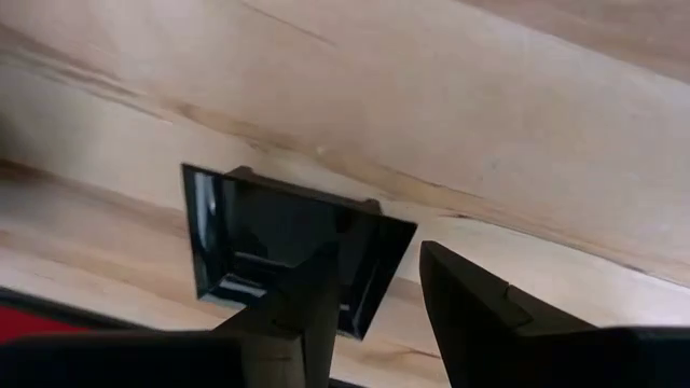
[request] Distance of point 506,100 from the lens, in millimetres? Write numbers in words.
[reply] Eighty-four millimetres.
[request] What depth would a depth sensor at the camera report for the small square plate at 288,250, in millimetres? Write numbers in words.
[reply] One hundred sixteen millimetres.
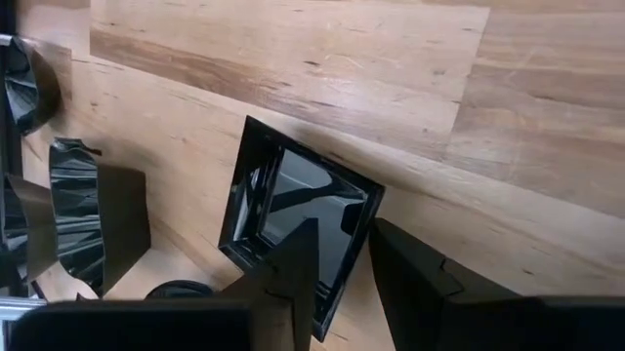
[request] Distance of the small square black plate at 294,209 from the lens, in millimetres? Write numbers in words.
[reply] One hundred twenty-four millimetres.
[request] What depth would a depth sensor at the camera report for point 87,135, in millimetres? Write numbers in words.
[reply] Two hundred sixty-four millimetres.
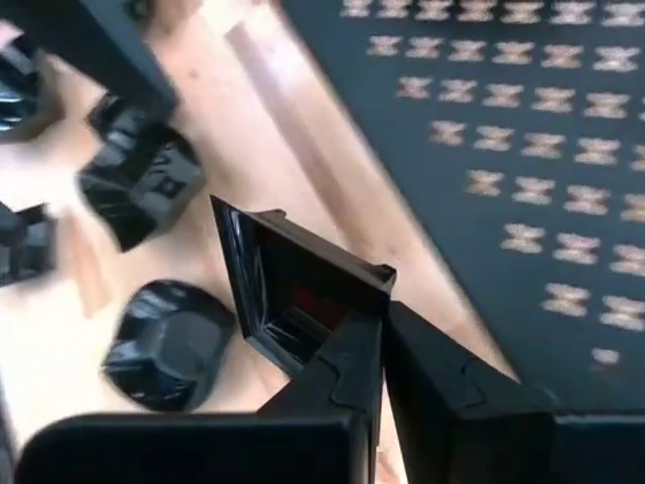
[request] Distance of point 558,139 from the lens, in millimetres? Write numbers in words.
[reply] Ninety-seven millimetres.
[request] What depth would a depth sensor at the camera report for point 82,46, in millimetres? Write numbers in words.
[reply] One hundred twenty-eight millimetres.
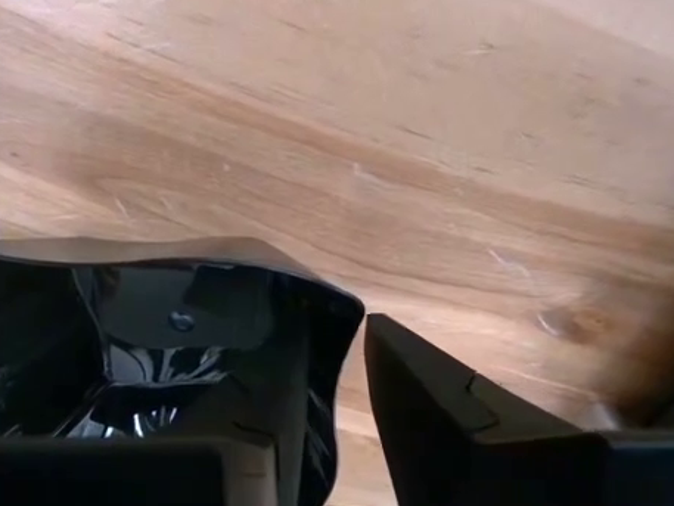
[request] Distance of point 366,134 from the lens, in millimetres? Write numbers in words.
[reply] One hundred seven millimetres.
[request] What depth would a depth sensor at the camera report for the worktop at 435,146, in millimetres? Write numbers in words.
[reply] One hundred ten millimetres.
